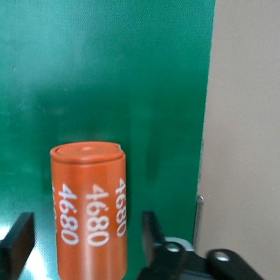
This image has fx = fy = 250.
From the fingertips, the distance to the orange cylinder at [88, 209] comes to 32 millimetres.
